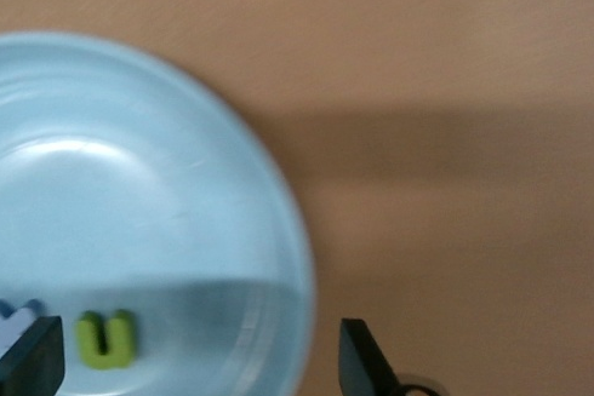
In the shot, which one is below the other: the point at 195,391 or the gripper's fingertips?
The point at 195,391.
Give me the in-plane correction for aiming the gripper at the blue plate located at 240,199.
14 mm to the right and 48 mm up.
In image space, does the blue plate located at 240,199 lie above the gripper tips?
Yes.
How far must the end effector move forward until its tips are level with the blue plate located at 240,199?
About 27 mm.
